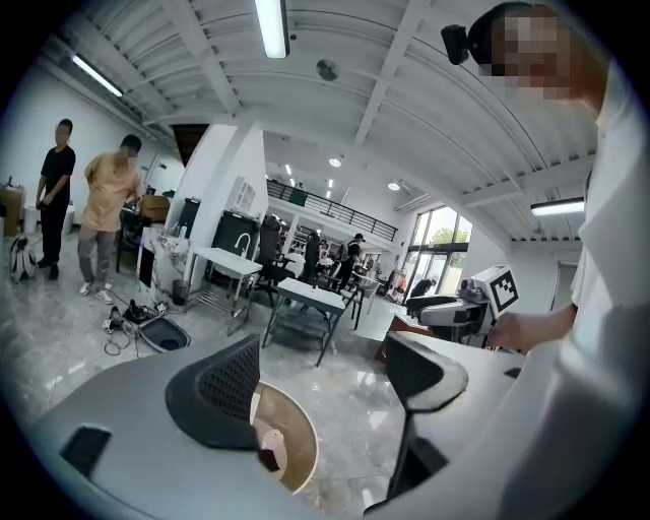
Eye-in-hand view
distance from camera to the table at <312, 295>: 1.6 m
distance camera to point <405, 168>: 1.8 m
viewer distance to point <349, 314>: 2.8 m
